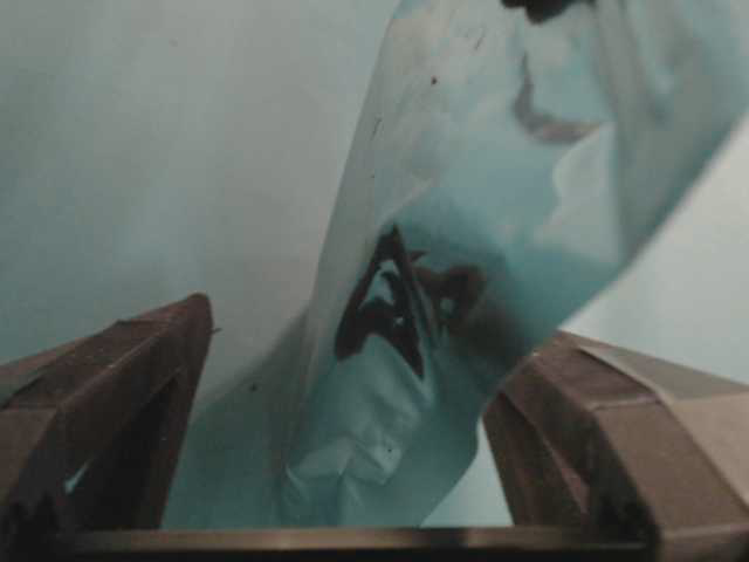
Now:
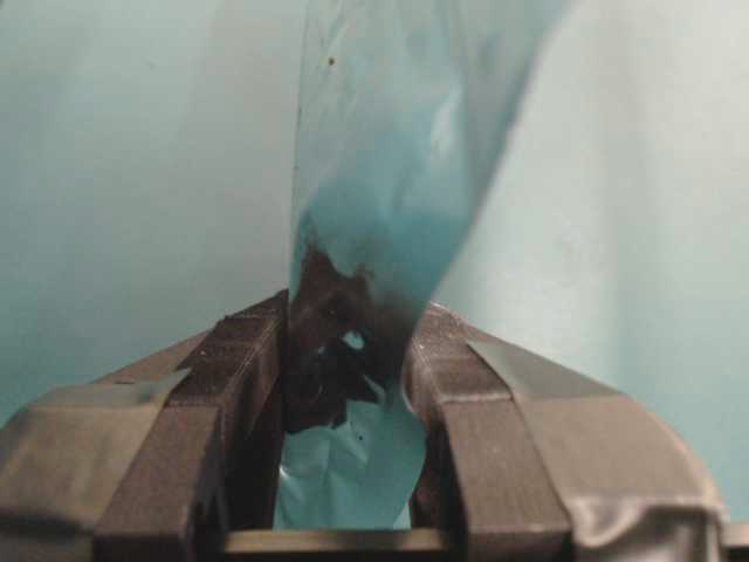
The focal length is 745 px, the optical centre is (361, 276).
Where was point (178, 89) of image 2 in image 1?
[233, 98]
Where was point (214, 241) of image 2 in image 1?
[259, 247]
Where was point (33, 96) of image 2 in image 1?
[93, 85]
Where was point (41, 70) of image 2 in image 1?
[102, 61]
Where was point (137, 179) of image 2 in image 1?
[189, 178]
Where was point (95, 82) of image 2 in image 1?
[154, 80]
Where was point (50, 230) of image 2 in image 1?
[102, 215]
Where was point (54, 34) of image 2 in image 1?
[117, 28]
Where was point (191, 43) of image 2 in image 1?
[248, 56]
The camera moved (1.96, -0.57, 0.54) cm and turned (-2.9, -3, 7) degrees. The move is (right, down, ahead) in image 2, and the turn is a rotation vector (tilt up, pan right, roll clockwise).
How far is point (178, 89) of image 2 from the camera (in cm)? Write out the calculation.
Match in image 1: (233, 98)
Lens distortion: small
With the camera's turn undone = (233, 98) rotated by (2.9, 3, -7) degrees = (248, 74)
Parallax in x = 248 - 178 = 70 px
Pixels from centre = 248 - 361 = -113 px
Depth = (focal length * move right - pixels from centre * move ahead) / parallax = (745 * 1.96 - (-113) * 0.54) / 70 = (1460.2 - (-61.02)) / 70 = 1521.22 / 70 = 21.7 cm
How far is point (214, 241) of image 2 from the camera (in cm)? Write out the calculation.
Match in image 1: (259, 247)
Lens distortion: small
With the camera's turn undone = (259, 247) rotated by (2.9, 3, -7) degrees = (293, 220)
Parallax in x = 293 - 214 = 79 px
Pixels from centre = 293 - 361 = -68 px
Depth = (focal length * move right - pixels from centre * move ahead) / parallax = (745 * 1.96 - (-68) * 0.54) / 79 = (1460.2 - (-36.72)) / 79 = 1496.92 / 79 = 18.9 cm
